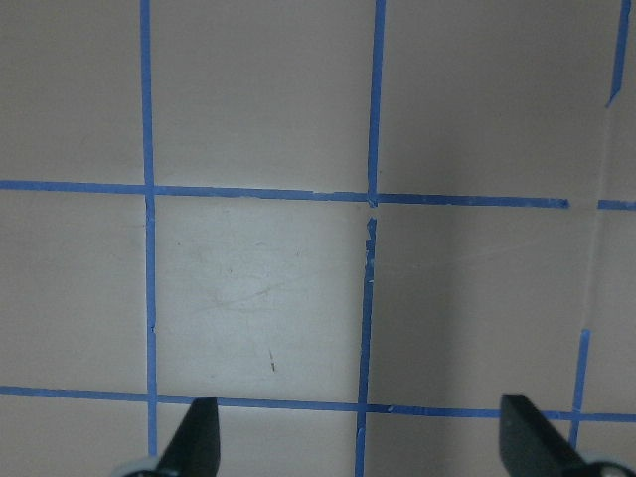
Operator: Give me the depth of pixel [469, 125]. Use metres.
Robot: 0.474
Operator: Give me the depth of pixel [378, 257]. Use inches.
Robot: 19.6
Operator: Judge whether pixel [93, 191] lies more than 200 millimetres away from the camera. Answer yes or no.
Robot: Yes
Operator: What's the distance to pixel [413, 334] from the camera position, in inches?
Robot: 20.0
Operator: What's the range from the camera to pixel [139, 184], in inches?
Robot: 19.4
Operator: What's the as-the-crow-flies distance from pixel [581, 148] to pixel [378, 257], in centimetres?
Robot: 23.7
